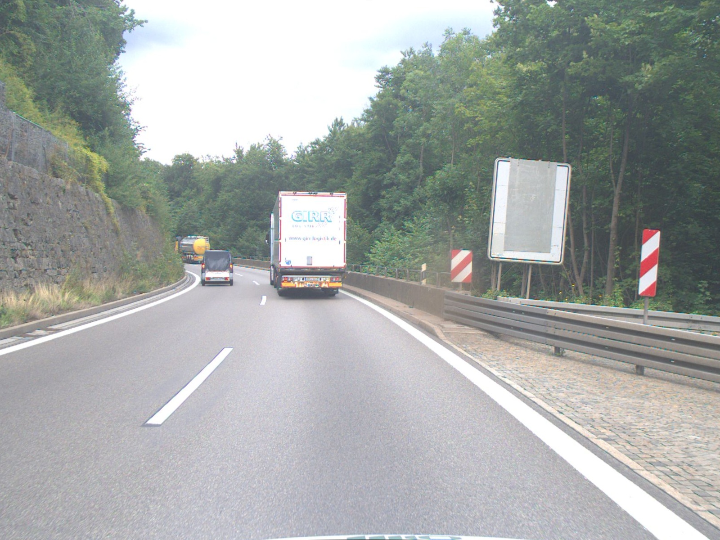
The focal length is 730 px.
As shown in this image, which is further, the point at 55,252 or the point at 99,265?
the point at 99,265

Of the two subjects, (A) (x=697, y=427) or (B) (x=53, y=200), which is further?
(B) (x=53, y=200)

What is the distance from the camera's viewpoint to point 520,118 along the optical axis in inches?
999

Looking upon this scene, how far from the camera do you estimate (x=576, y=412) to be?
300 inches

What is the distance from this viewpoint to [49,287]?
19632 millimetres

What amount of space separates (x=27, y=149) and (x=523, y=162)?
17.0 metres

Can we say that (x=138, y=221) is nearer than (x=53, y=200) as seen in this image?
No

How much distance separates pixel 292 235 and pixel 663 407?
1935 cm

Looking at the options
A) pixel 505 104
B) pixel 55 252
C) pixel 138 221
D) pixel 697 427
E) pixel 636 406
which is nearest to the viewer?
pixel 697 427

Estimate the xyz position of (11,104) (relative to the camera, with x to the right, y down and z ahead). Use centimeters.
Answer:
(-1129, -511, 2360)

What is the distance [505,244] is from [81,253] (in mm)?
13725

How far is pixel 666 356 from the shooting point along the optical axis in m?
10.9

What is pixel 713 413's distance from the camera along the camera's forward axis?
8.36 m

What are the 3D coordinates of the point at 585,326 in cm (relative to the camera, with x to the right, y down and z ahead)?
(388, 92, 1244)

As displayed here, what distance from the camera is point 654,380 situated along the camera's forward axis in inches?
432

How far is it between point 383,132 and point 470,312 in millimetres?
51690

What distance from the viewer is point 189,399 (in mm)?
8199

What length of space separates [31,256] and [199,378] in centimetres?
1143

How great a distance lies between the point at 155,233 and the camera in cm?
4472

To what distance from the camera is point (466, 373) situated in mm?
10184

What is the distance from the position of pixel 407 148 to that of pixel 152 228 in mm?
31284

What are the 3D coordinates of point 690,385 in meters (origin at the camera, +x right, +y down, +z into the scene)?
(4.85, 1.61, 10.63)

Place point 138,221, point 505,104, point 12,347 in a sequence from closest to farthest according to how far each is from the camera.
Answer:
1. point 12,347
2. point 505,104
3. point 138,221
